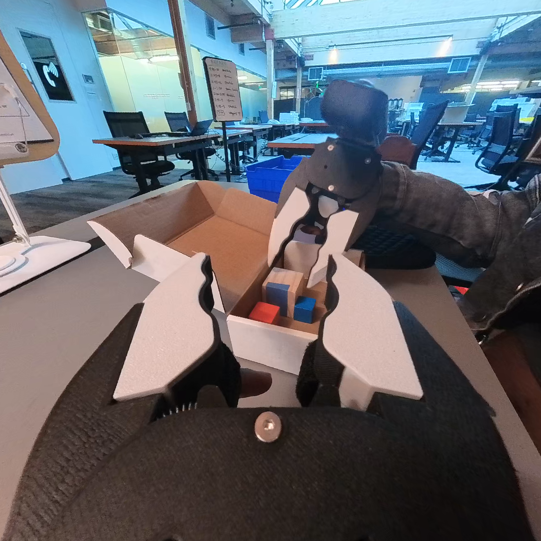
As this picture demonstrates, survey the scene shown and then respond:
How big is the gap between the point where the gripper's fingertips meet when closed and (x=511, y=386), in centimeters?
28.3

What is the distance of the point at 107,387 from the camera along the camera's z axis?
61 millimetres

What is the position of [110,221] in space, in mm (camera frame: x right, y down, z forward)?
(-144, -44, 204)

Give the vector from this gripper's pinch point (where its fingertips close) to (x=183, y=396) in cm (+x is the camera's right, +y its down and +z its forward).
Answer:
(-2.4, 4.6, -7.9)

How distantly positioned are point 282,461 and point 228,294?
0.584 feet

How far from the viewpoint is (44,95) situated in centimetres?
354.9

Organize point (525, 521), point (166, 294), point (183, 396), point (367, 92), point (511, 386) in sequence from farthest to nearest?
1. point (511, 386)
2. point (367, 92)
3. point (166, 294)
4. point (183, 396)
5. point (525, 521)

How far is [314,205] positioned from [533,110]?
5.087 metres

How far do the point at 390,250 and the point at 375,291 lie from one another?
0.296 meters

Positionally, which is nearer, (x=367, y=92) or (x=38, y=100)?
(x=367, y=92)

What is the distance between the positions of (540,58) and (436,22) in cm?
239.7

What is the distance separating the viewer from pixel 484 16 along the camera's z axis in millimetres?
4142

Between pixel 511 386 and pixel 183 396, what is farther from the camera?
pixel 511 386

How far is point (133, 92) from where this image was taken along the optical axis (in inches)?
168.95

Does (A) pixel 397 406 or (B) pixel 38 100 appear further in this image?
(B) pixel 38 100

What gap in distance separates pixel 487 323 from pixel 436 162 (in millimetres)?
5850

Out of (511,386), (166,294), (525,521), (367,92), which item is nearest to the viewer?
(525,521)

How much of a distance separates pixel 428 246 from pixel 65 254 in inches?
23.44

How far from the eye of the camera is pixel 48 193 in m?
3.409

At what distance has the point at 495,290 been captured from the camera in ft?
0.965

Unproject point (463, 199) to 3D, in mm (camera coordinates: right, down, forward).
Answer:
(253, -93, 298)

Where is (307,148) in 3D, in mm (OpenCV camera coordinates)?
(290, -947, 1763)

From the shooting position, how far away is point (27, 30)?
327.9 centimetres

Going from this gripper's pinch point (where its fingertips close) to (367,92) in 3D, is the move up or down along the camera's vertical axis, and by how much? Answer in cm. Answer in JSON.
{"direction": "up", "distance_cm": 10.6}

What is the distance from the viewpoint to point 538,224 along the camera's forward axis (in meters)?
0.255

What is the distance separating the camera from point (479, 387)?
0.192m

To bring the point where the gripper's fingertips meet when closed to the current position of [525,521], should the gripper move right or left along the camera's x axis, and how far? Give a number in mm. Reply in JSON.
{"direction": "right", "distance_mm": 46}
